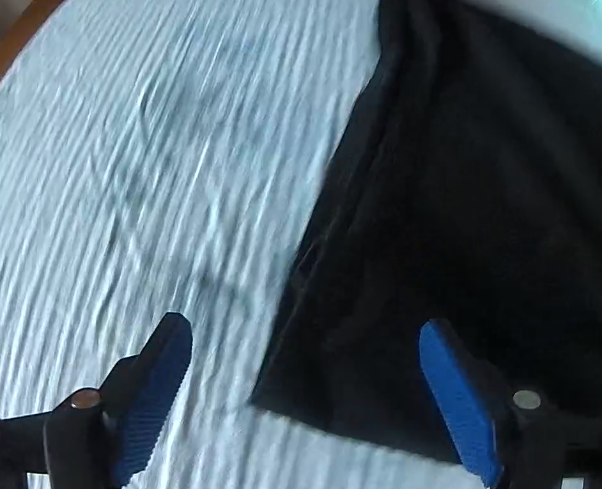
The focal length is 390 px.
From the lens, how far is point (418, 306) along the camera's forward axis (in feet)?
0.60

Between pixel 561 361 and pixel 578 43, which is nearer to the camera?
pixel 561 361

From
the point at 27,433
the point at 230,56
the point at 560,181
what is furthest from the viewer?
the point at 230,56

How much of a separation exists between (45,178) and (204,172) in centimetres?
10.8

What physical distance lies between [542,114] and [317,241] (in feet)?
0.59

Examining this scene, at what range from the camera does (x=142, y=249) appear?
0.19 m

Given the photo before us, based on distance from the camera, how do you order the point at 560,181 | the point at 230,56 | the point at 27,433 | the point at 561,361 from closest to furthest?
the point at 27,433 < the point at 561,361 < the point at 560,181 < the point at 230,56

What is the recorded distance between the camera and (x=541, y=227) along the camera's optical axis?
19.6 cm

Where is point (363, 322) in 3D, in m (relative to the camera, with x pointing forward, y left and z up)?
(0.181, -0.029, -0.037)

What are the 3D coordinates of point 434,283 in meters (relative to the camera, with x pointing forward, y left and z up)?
(0.187, -0.066, -0.020)

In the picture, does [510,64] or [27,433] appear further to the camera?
[510,64]

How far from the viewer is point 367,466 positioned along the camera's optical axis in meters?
0.16

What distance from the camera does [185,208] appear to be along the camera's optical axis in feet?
0.66

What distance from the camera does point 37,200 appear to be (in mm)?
201

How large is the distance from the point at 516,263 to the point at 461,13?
0.20 m

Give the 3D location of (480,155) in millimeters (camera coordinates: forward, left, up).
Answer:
(211, -106, 51)

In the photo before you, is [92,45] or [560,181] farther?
[92,45]

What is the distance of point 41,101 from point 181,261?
17.1 centimetres

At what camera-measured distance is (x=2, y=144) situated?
0.21 meters

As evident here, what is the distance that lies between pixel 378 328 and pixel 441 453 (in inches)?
2.79

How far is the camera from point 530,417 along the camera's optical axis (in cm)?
6.7

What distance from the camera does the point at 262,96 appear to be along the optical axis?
22.4 centimetres

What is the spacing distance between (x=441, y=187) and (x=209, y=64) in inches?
6.45
